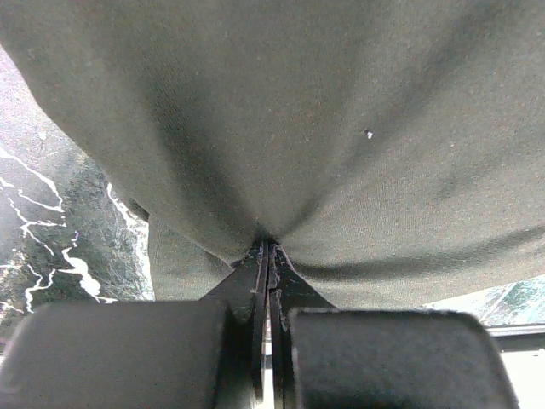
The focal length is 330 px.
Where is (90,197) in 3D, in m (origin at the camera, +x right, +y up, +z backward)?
(-0.072, 0.004, -0.130)

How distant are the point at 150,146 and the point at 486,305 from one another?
0.741 ft

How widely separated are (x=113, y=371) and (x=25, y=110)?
0.110m

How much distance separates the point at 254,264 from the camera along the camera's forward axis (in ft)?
0.385

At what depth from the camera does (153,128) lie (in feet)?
0.366

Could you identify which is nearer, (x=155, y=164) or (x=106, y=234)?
(x=155, y=164)

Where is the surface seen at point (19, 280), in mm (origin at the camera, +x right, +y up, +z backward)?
(-122, -35, -157)

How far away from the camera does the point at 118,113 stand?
0.352 feet

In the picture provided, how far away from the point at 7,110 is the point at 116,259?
0.247ft

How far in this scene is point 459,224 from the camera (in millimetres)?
133

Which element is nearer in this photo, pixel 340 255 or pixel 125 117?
pixel 125 117

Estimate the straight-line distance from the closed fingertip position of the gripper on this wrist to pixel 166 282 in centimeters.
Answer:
5.9

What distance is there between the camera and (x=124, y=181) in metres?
0.124

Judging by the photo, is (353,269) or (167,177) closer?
(167,177)

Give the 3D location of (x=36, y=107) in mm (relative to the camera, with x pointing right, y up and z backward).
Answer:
(-76, 32, -105)

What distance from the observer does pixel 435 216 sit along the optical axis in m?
0.132

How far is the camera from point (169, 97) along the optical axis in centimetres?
10.5

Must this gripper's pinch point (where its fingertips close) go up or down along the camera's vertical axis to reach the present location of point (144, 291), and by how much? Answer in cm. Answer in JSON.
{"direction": "down", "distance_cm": 2.5}

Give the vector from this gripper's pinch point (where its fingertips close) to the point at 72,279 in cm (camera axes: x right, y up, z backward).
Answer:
(-9.6, -1.6, -1.1)

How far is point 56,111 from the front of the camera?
0.105 m

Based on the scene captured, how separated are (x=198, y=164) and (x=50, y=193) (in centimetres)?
6.0

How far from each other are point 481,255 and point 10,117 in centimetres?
18.3

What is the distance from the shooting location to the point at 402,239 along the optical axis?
136 millimetres

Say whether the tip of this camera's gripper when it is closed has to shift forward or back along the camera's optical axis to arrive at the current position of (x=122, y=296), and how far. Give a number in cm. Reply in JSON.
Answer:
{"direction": "forward", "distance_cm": 2.4}

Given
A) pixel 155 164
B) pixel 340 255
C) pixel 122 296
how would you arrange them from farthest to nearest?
pixel 122 296 → pixel 340 255 → pixel 155 164

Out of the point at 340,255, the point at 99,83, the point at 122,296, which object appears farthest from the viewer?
the point at 122,296

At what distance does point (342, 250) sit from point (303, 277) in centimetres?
4.3
